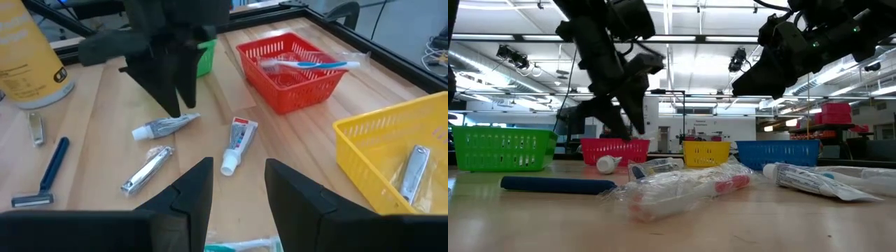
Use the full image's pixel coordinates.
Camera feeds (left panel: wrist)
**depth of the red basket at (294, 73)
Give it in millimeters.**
Approximately 365 mm.

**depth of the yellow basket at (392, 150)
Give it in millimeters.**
Approximately 272 mm.

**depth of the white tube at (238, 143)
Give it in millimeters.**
Approximately 285 mm.

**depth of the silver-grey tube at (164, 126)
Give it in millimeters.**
Approximately 327 mm.

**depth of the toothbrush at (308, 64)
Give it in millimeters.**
Approximately 342 mm.

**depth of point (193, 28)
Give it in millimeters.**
Approximately 259 mm.

